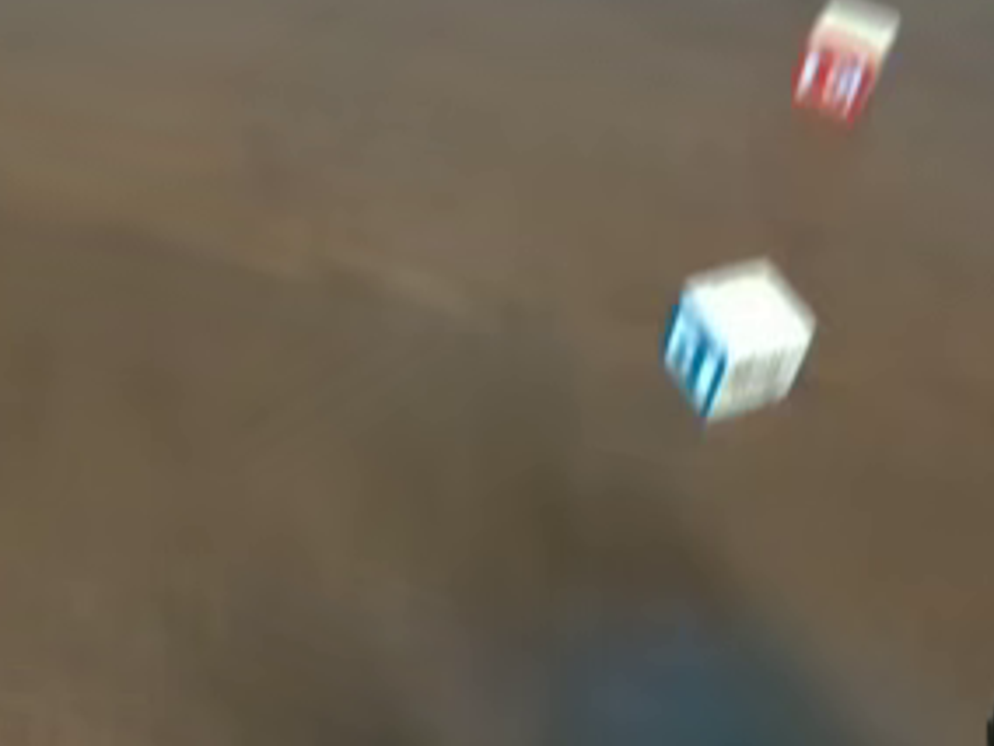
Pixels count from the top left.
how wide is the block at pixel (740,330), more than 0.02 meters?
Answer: Yes
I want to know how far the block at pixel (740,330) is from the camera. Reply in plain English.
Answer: 0.331 meters, roughly.
